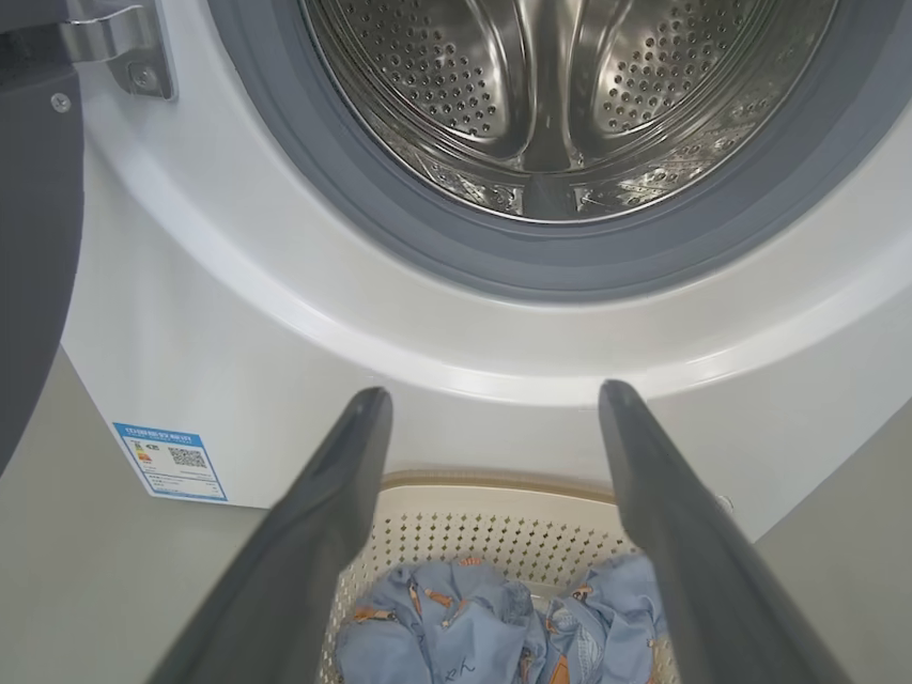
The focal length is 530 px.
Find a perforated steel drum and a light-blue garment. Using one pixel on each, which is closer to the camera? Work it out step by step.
Perforated steel drum: at (565, 63), depth ~ 52.3 cm
Light-blue garment: at (441, 638), depth ~ 35.9 cm
Compare the depths: 35.9 < 52.3
Closer to the camera: light-blue garment
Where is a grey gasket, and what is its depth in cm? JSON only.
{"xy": [631, 255], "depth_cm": 30.9}
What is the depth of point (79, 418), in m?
0.514
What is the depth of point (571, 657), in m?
0.363
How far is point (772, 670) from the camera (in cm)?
5.8
